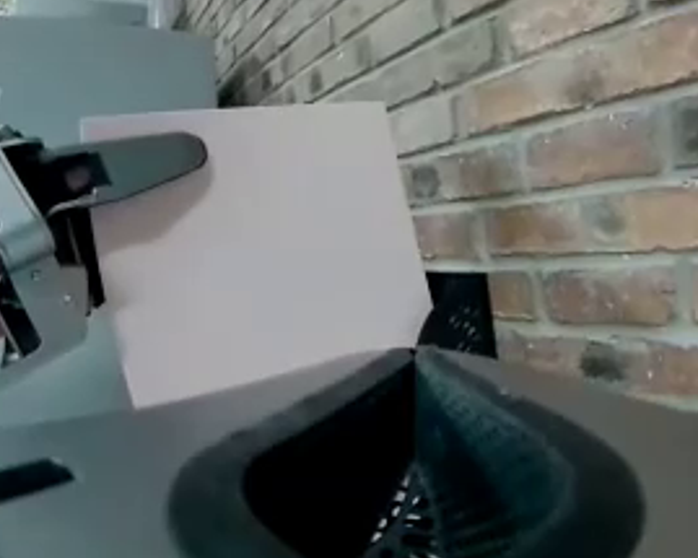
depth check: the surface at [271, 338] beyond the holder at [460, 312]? No.
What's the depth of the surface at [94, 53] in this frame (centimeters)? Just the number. 53.2
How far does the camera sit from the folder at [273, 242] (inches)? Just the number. 10.8
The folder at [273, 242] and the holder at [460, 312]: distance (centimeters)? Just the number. 17.8
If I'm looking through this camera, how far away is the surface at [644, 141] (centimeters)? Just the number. 21.3
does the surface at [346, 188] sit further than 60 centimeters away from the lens No.
